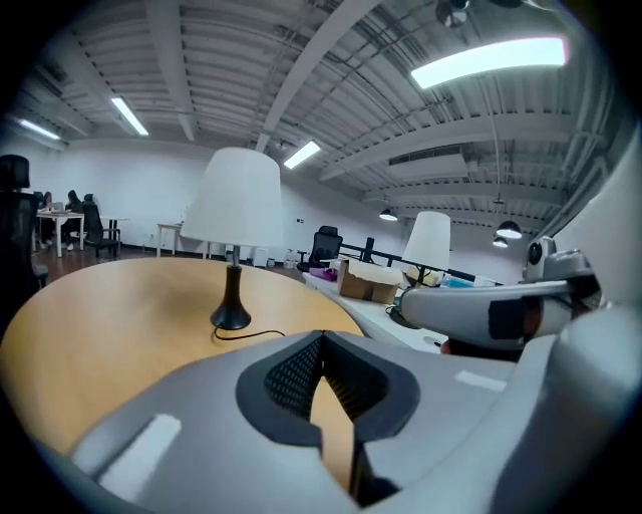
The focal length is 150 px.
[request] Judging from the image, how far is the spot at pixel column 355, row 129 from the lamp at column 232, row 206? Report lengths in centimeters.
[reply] 296 centimeters
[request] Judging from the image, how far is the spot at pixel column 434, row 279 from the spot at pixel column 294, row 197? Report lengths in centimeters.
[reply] 383 centimeters
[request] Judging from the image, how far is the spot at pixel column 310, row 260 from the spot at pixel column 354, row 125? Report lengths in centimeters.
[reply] 247 centimeters
